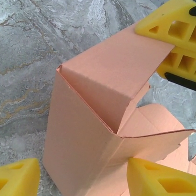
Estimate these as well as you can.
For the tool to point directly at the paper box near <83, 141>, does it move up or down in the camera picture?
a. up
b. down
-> a
